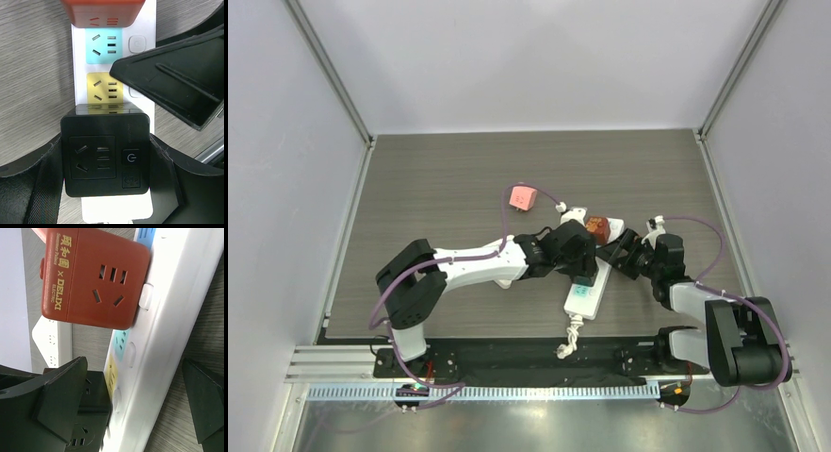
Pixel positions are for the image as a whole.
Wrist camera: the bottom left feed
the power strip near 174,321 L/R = right
